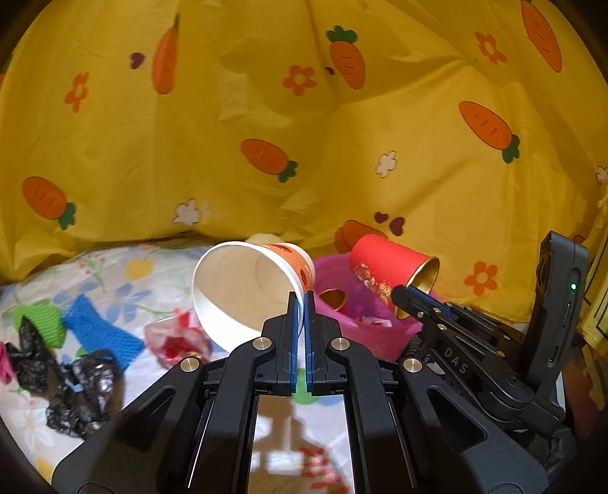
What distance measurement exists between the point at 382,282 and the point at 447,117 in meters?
0.427

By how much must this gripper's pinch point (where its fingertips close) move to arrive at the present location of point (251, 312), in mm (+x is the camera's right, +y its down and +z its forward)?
(-35, 16, 28)

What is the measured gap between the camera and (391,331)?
263 mm

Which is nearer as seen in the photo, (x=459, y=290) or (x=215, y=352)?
(x=215, y=352)

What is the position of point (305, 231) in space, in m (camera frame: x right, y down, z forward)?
(0.013, -0.032, 0.712)

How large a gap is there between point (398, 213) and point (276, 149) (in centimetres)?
34.4

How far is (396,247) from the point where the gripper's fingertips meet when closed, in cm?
13.7

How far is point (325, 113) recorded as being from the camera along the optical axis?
55.8 centimetres

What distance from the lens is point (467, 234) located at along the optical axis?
41.4 centimetres

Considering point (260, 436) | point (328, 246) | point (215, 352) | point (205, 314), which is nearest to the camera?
point (205, 314)

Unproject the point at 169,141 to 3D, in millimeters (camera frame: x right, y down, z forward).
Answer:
(-231, -177, 333)

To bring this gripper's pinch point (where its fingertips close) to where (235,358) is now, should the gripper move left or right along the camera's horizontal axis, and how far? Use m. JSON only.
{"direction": "left", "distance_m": 0.022}

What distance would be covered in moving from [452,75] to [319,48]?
0.314 m

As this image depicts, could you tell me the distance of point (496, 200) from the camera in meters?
0.349

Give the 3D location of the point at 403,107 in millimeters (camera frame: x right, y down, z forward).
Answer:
(242, -319, 443)

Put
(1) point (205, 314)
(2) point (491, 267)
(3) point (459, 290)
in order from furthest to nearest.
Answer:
(3) point (459, 290) > (2) point (491, 267) > (1) point (205, 314)

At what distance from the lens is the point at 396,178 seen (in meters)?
0.489

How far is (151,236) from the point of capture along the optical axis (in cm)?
42.7

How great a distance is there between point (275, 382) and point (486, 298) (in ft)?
1.821

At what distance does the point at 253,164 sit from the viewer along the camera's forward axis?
556 mm

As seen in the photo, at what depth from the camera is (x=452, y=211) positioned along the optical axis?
433mm

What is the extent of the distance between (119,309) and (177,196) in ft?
0.773

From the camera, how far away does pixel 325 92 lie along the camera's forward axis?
50.5 cm

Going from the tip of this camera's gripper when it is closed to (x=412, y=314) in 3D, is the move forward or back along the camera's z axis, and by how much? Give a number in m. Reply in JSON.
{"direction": "forward", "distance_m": 0.032}

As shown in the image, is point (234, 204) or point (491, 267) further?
point (234, 204)

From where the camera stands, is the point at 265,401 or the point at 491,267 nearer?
the point at 265,401

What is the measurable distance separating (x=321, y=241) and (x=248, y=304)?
527 mm
